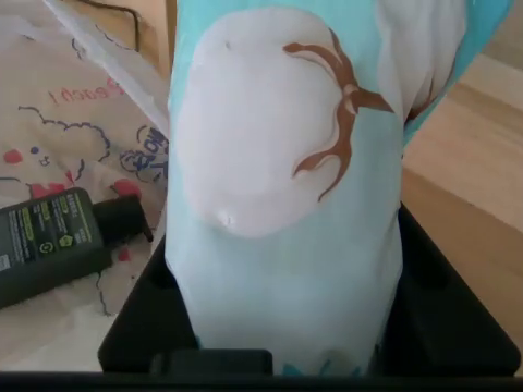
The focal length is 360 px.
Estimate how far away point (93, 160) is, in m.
0.337
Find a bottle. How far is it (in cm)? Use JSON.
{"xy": [24, 256], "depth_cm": 23.8}
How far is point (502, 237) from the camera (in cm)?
35.2
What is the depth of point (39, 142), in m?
0.337
